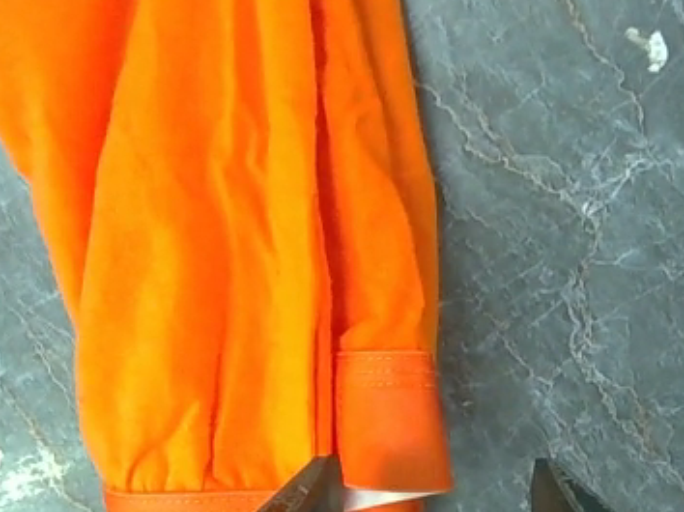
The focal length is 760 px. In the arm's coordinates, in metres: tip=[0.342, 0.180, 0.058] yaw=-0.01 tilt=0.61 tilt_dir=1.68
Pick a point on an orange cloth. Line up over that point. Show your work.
Orange cloth: at (190, 80)
Spot straight below the gripper: (446, 434)
Offset right in the picture ≈ -0.052 m
Offset up in the picture ≈ 0.076 m
Picture right, in the arm's axes = (cos(yaw), sin(yaw)) = (cos(-0.01), sin(-0.01)) = (1.000, -0.010)
Picture up, in the arm's axes = (-sin(yaw), cos(yaw)) = (0.010, 1.000)
Move = offset right · picture right + offset up · picture up = -0.052 · (1.000, -0.010) + 0.076 · (0.010, 1.000) = (-0.051, 0.077) m
New position = tip + move = (0.342, 0.180) + (-0.051, 0.077) = (0.291, 0.257) m
Length of the move = √((-0.051)² + 0.077²) = 0.092 m
Lined up before the move (within 0.02 m)? 0.092 ≥ 0.02, so no
